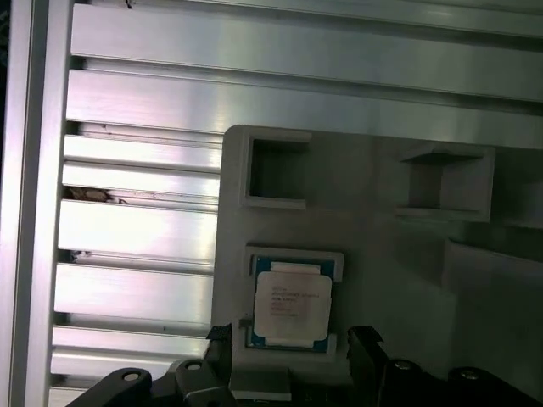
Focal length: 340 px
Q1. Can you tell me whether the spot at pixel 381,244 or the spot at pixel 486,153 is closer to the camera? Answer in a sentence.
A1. In the comparison between the spot at pixel 381,244 and the spot at pixel 486,153, the closer to the camera is the spot at pixel 486,153.

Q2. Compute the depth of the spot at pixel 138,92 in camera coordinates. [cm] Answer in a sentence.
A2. In camera coordinates, the spot at pixel 138,92 has a depth of 20.4 cm.

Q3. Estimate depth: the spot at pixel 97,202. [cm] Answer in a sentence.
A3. Measured from the camera, the spot at pixel 97,202 is 20.7 cm away.

